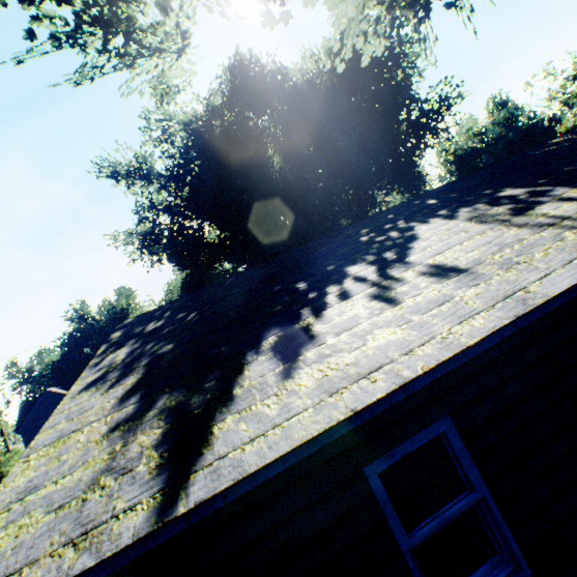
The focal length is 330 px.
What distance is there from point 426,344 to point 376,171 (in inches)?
1031

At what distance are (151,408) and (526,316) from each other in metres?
3.03

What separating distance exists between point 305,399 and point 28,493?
2.07m

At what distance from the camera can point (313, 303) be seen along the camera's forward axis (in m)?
4.03

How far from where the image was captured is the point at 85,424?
308 centimetres

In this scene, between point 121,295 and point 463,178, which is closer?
point 463,178

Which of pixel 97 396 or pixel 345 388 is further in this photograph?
pixel 97 396

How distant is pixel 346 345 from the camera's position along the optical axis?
271 centimetres

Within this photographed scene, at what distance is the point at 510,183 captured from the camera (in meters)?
6.57

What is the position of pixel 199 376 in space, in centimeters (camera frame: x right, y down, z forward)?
(-86, 84, 318)

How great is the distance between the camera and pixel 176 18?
9553 millimetres

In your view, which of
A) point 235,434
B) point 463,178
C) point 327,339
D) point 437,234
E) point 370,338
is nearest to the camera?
point 235,434

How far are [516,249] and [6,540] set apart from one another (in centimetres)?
454

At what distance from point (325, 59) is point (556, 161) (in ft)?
54.9

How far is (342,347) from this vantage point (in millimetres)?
2700

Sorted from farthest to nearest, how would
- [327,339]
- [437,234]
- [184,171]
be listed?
[184,171] > [437,234] > [327,339]

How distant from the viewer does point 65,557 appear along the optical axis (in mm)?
1657

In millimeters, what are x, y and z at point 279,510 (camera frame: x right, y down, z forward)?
(-88, 1958, 2988)

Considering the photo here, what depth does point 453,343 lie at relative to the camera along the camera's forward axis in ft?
7.25

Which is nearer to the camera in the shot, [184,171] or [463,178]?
[463,178]

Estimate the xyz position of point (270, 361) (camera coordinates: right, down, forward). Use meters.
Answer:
(-0.16, 0.64, 2.94)

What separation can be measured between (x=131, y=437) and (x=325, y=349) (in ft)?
5.46

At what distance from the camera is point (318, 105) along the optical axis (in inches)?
761
